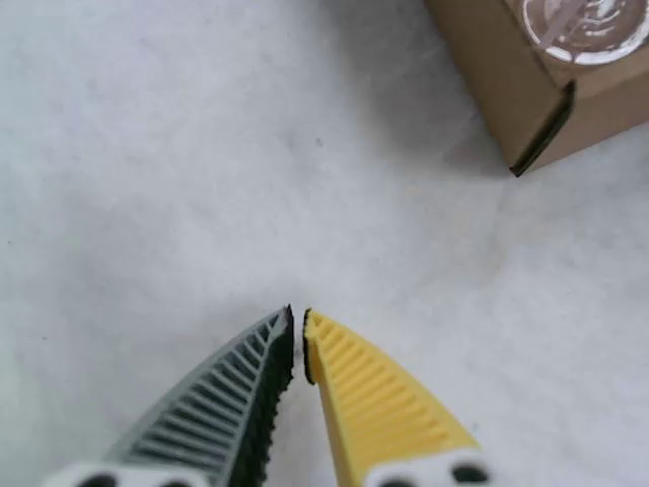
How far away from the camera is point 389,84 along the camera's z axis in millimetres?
145

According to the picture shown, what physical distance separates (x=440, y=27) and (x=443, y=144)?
3.8cm

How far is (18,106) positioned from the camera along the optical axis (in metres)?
0.168

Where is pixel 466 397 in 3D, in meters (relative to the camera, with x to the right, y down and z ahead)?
(0.040, 0.043, 0.130)

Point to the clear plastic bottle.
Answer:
(583, 20)

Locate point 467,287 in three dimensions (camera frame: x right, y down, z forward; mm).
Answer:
(42, 13, 134)

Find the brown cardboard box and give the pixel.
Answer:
[537, 91]

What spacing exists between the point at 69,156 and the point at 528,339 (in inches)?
6.36

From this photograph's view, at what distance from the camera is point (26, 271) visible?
0.522 ft

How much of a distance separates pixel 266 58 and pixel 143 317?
0.095 metres

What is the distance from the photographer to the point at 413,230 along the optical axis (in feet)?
0.451

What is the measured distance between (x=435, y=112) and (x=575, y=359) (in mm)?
81

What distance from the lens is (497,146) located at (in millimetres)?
140

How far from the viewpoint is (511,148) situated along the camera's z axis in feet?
0.434

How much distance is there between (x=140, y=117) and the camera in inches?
6.26

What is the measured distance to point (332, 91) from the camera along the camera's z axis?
14.8 cm
